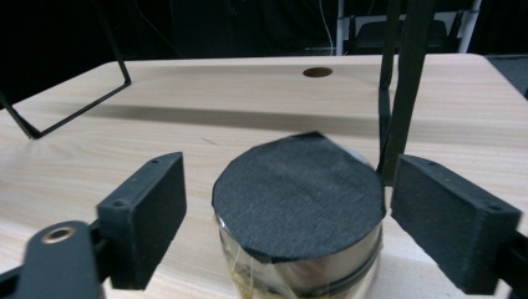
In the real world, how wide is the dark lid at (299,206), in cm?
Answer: 5.1 cm
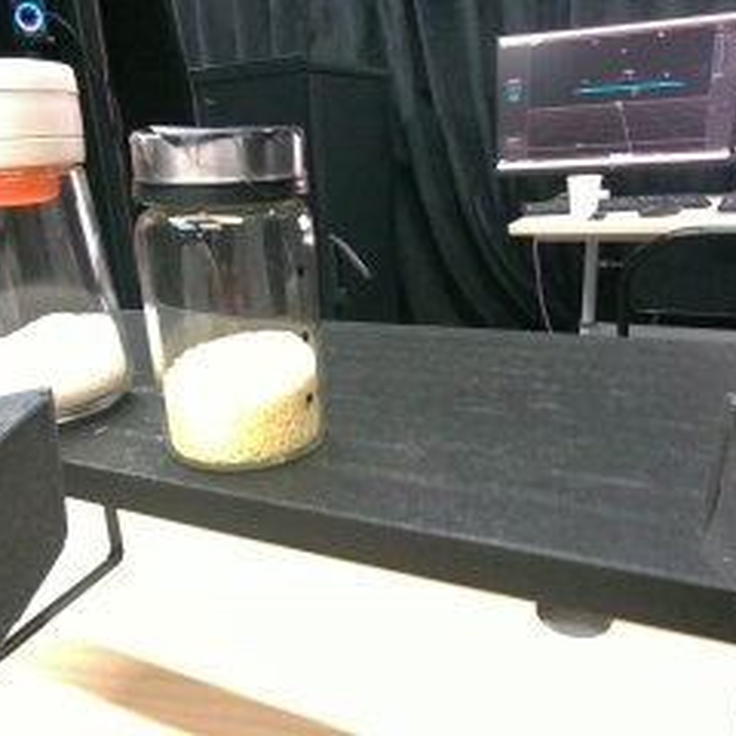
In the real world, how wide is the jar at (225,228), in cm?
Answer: 5.5 cm
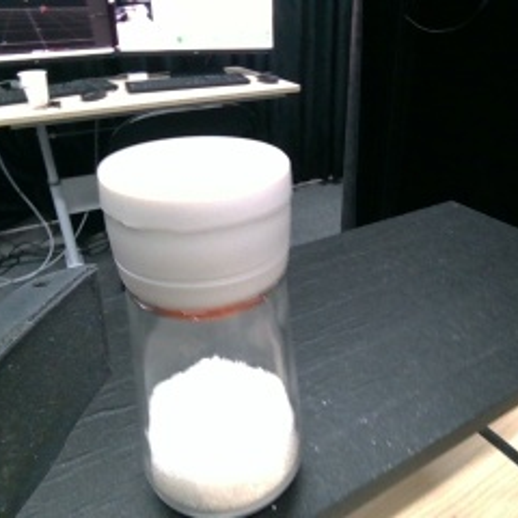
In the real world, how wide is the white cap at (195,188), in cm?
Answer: 5.1 cm
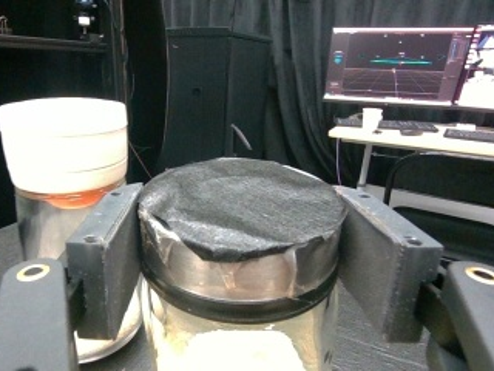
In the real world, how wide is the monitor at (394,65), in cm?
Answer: 34.0 cm
